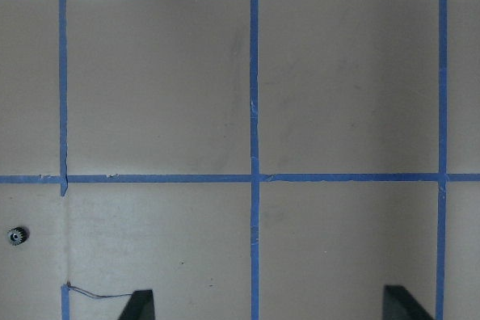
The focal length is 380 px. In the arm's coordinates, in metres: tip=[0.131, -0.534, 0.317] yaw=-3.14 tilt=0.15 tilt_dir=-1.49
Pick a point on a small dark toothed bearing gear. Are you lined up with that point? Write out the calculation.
Small dark toothed bearing gear: at (18, 235)
Going straight down, the gripper lands at: (252, 214)
Gap right in the picture ~ -0.298 m
Gap up in the picture ~ -0.021 m
Picture right, in the arm's axes = (cos(yaw), sin(yaw)) = (cos(-3.14), sin(-3.14)) = (-1.000, -0.002)
Picture up, in the arm's axes = (-sin(yaw), cos(yaw)) = (0.002, -1.000)
Move = gap right * picture right + gap up * picture up = -0.298 * (-1.000, -0.002) + (-0.021) * (0.002, -1.000) = (0.298, 0.022) m
New position = tip + move = (0.131, -0.534) + (0.298, 0.022) = (0.429, -0.512) m
Distance to move = sqrt(0.298**2 + 0.022**2) = 0.299 m
Lined up (within 0.02 m)? 0.299 >= 0.02, so no
